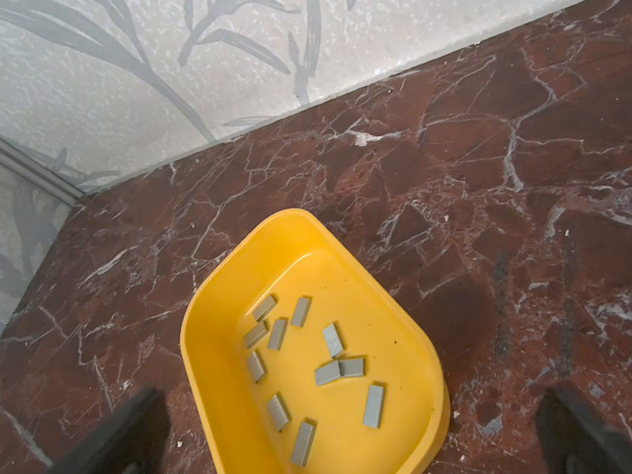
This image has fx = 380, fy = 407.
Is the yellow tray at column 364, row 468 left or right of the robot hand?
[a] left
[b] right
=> [b] right
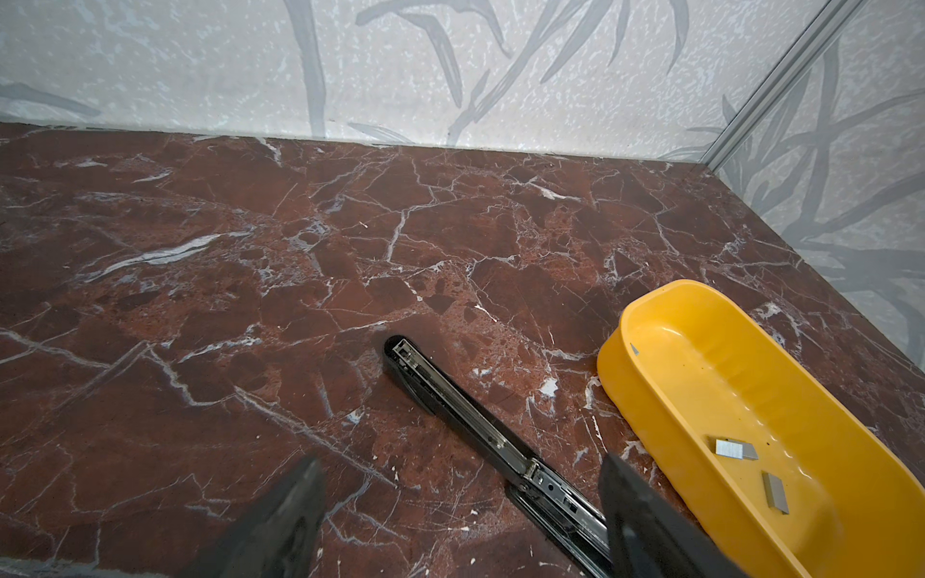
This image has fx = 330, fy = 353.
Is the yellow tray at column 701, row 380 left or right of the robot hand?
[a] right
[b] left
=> [a] right
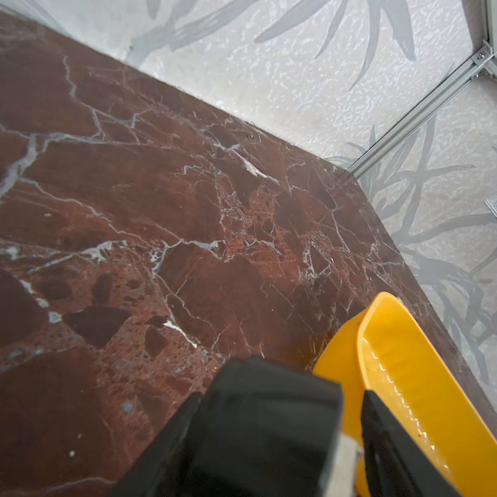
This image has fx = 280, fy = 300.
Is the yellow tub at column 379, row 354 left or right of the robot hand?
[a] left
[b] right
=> [b] right
